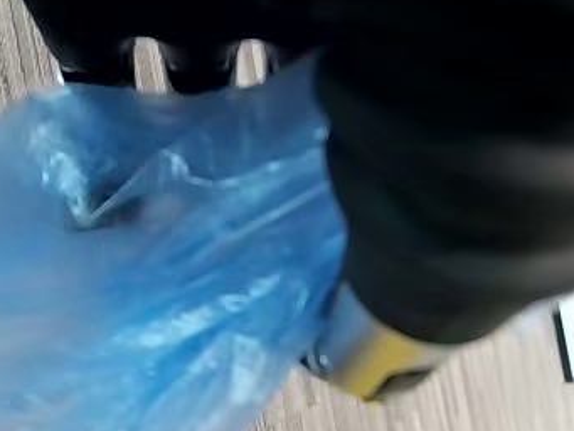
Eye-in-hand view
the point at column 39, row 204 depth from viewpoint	0.12m
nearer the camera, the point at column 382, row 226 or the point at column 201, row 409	The point at column 382, row 226
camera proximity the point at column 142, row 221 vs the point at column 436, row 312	The point at column 436, row 312
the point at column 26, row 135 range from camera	0.12m
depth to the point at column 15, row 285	0.11m
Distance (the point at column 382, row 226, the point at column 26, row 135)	0.09m
